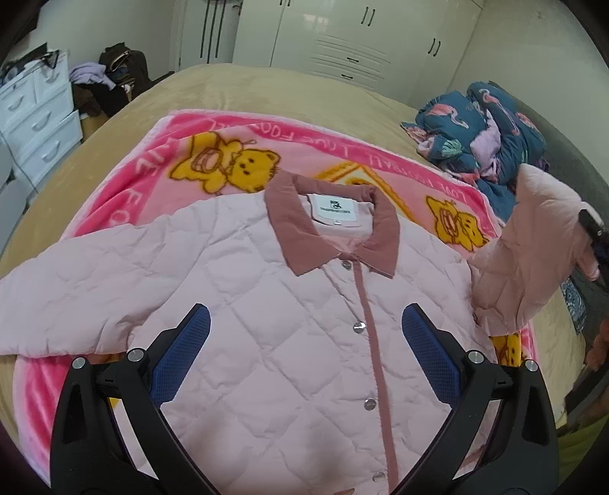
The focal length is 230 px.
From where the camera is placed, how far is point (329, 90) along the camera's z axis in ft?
3.458

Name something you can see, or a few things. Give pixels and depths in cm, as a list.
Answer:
- tan bed [267,88]: 86.5 cm
- snap placket [369,320]: 28.8 cm
- pink quilted jacket [244,305]: 25.7 cm
- pink teddy-bear blanket [160,160]: 37.8 cm

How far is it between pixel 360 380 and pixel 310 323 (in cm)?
9.2

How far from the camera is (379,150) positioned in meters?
0.638

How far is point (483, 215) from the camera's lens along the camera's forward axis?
628mm

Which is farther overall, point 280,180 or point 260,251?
point 280,180

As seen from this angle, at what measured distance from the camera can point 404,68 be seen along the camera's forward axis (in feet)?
6.029

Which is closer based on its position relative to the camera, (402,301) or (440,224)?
(402,301)

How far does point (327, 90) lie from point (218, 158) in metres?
0.917

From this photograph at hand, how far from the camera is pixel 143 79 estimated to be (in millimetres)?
1183

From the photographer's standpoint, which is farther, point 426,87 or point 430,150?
point 426,87

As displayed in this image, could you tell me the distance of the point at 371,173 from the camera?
55.1 cm

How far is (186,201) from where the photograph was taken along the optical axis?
35.6 cm

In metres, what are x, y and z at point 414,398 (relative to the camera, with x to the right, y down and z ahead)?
(0.137, 0.195, 0.222)

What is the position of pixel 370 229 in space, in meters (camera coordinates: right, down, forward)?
(0.113, -0.022, 0.391)

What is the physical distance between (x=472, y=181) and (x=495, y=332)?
64.0 cm

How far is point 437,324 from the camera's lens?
300 mm

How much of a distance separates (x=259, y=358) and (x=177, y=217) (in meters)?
0.218
